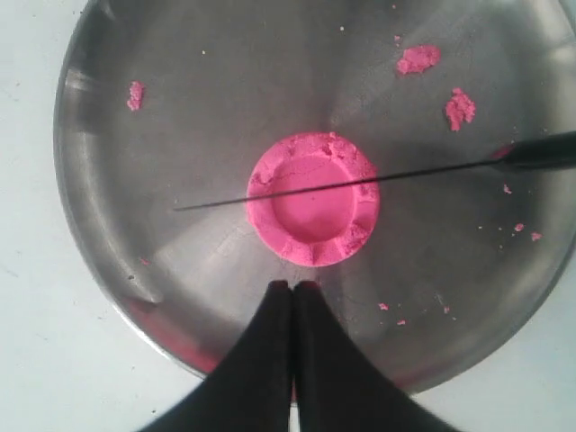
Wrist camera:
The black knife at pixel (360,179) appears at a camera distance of 20.0cm.
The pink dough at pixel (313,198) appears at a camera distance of 20.4cm.
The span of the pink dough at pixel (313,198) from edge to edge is 6.2cm.
